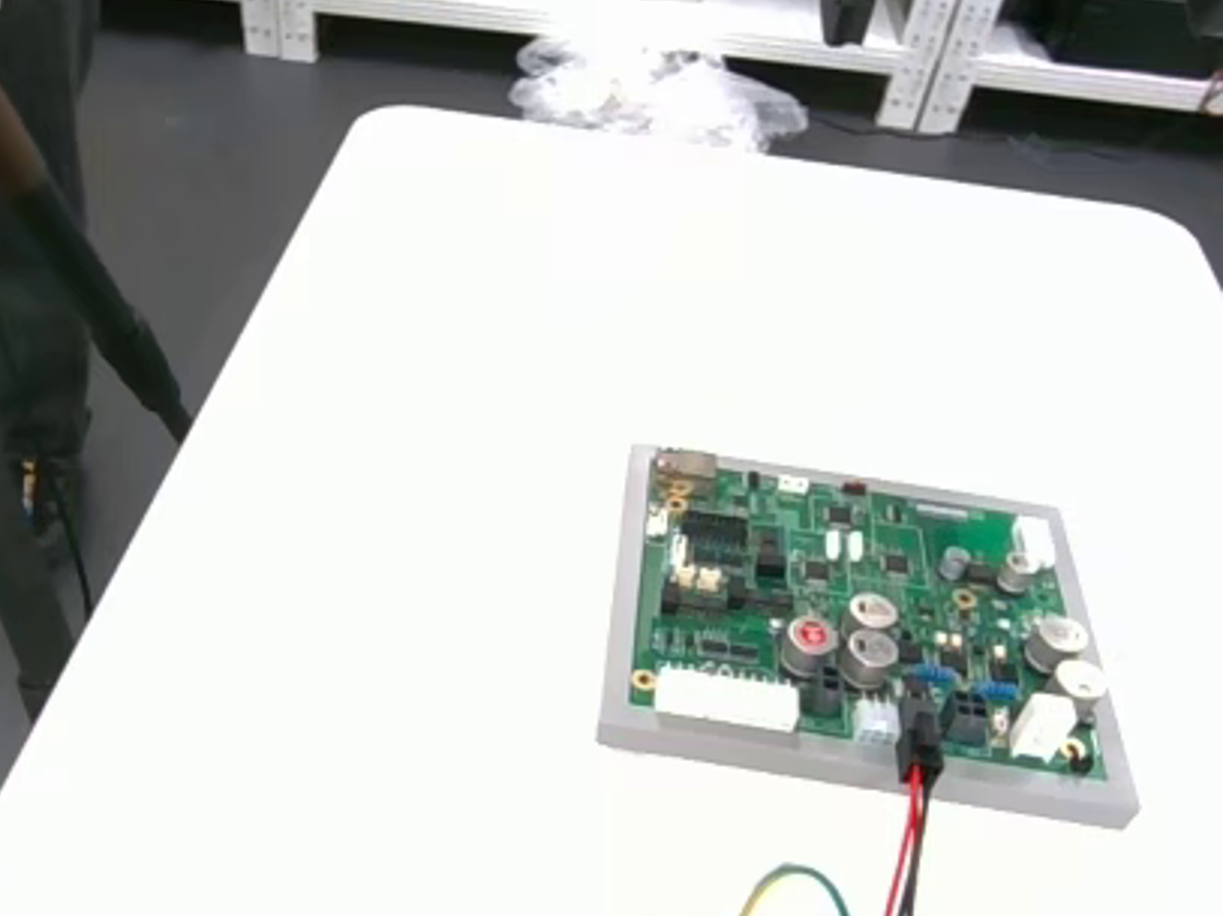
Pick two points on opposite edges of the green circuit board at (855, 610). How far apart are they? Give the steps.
True size ≈ 15.9 cm
Endpoints: (641, 574), (1038, 642)
Size in pixels = √((1038 − 641)² + (642 − 574)²) = 403 px
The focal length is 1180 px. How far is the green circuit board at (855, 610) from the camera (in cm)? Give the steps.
Depth = focal length × true size / size in pixels = 1180 × 15.9 / 403 = 46.6 cm
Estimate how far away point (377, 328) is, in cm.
83.1
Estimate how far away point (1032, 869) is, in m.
0.46
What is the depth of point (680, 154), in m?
1.03
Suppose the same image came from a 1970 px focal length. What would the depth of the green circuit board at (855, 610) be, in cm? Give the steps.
Depth = focal length × true size / size in pixels = 1970 × 15.9 / 403 = 77.7 cm
